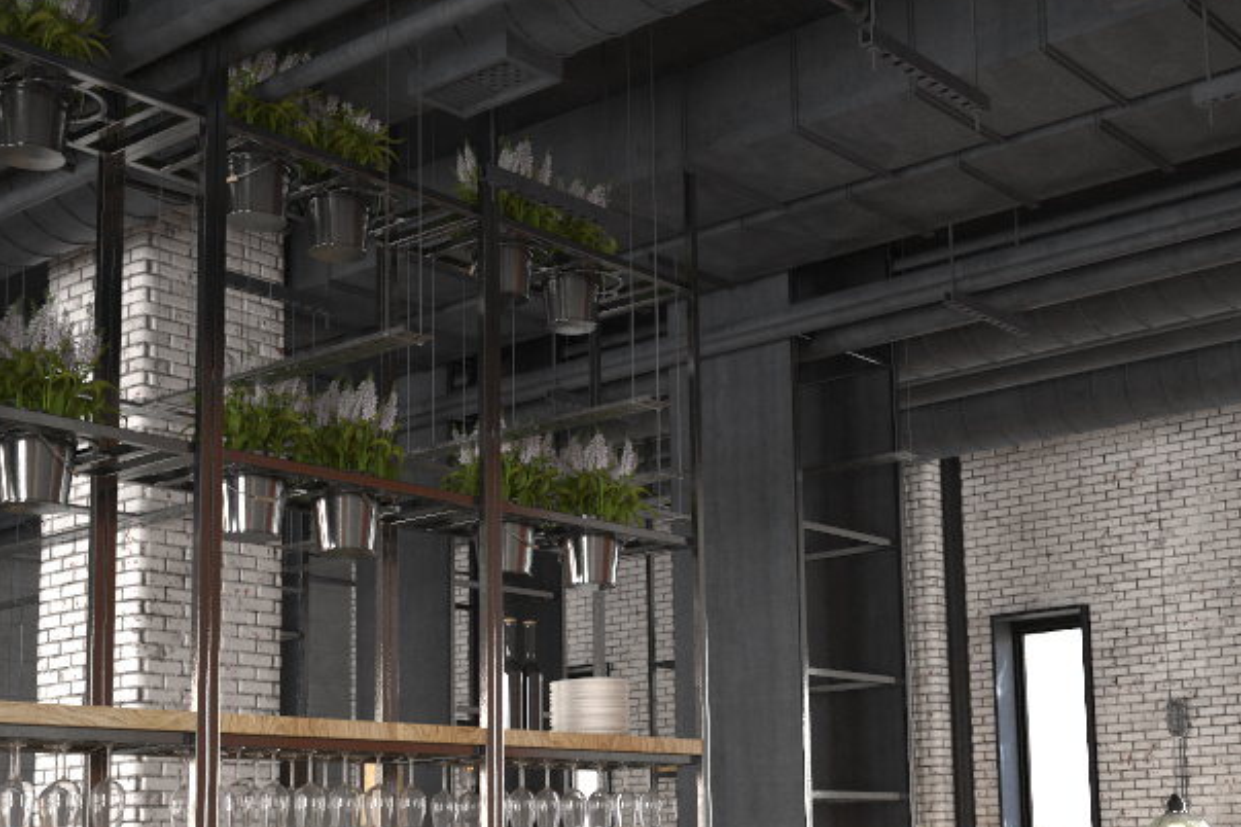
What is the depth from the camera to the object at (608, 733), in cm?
752.2
